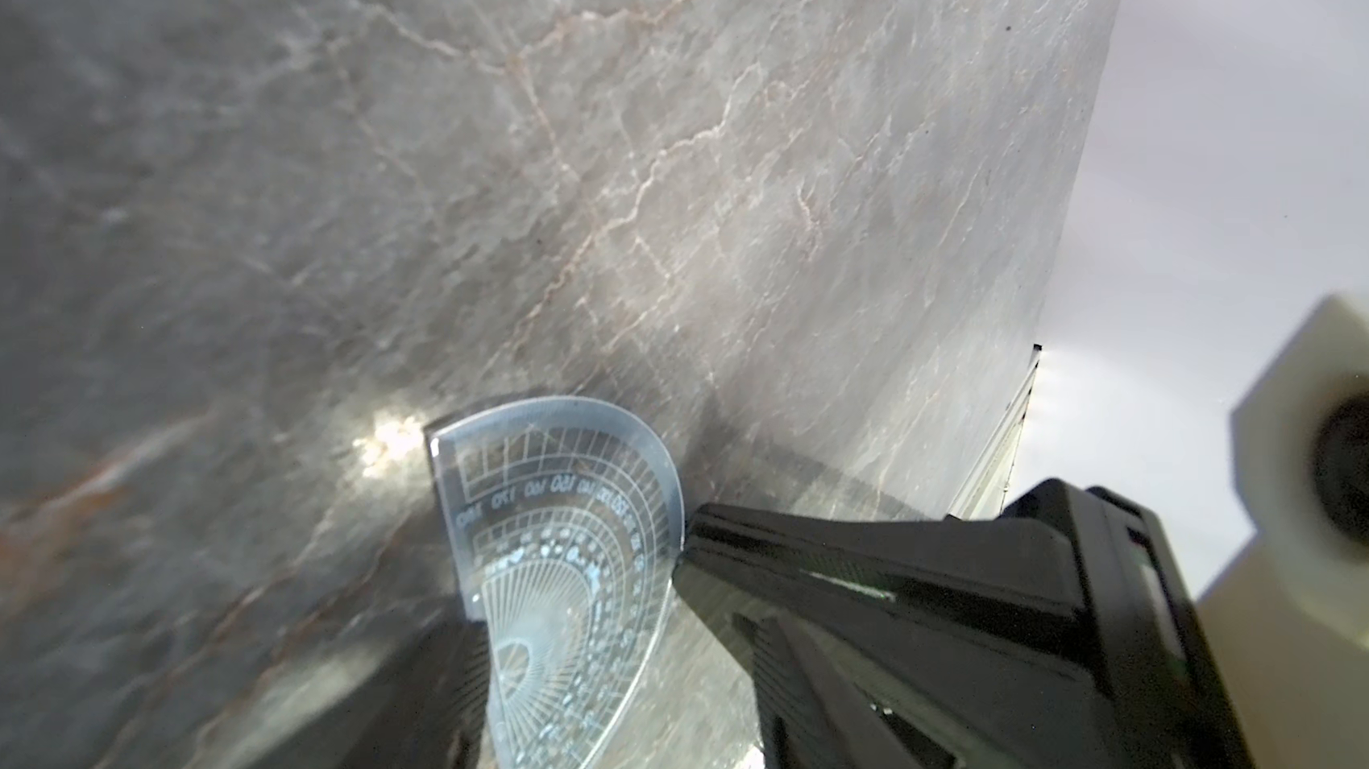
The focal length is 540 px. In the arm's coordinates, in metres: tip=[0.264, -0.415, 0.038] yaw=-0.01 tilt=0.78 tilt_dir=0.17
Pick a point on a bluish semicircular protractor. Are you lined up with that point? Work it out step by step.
Bluish semicircular protractor: pixel (569, 531)
Going straight down, the gripper lands at: (547, 587)
Error right in the picture ≈ 0.006 m
Error up in the picture ≈ 0.010 m
Picture right, in the arm's axes = (cos(yaw), sin(yaw)) = (cos(-0.01), sin(-0.01)) = (1.000, -0.010)
Picture up, in the arm's axes = (-sin(yaw), cos(yaw)) = (0.010, 1.000)
Move = error right · picture right + error up · picture up = 0.006 · (1.000, -0.010) + 0.010 · (0.010, 1.000) = (0.006, 0.010) m
New position = tip + move = (0.264, -0.415) + (0.006, 0.010) = (0.270, -0.405) m
Distance to move = √(0.006² + 0.010²) = 0.012 m
Lined up (within 0.02 m)? 0.012 < 0.02, so yes
